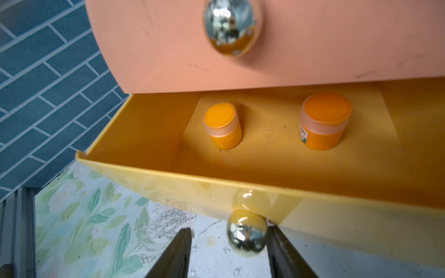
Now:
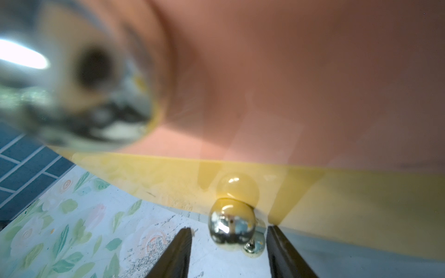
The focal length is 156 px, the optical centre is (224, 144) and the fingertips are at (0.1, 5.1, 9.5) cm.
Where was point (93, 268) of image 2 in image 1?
[126, 219]
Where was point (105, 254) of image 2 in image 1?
[135, 208]
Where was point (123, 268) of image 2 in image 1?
[152, 218]
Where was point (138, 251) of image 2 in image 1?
[164, 206]
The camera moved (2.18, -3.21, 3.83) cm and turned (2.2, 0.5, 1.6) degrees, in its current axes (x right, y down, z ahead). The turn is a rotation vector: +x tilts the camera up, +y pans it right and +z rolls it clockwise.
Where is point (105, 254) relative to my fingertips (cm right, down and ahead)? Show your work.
Match in image 1: (135, 208)
Lens distortion: small, but non-square pixels can throw off triangulation
Estimated depth: about 23.7 cm
Right of the camera: about -18.2 cm
Down from the camera: about 15.6 cm
Offset = (right, down, depth) - fingertips = (-18.2, 15.6, 23.7) - (0.1, 5.1, 9.5) = (-18.3, 10.5, 14.2) cm
Between the fingers? no
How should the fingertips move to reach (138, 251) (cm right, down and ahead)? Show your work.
Match in image 1: (164, 206)
Lens distortion: small
With the camera's turn undone = (164, 206) rotated by (-2.2, -0.5, -1.6) degrees = (163, 215)
Disparity in y = 215 - 251 = -36 px
Pixels from centre = 215 - 144 = 71 px
Depth = (focal length * move down - pixels from centre * move ahead) / disparity = (156 * (-3.21) - 71 * 3.83) / (-36) = (-500.76 - 271.93) / (-36) = -772.69 / (-36) = 21.5 cm
Right of the camera: about -11.8 cm
Down from the camera: about 13.8 cm
Offset = (right, down, depth) - fingertips = (-11.8, 13.8, 21.5) - (0.1, 5.1, 9.5) = (-11.9, 8.7, 12.0) cm
Between the fingers? no
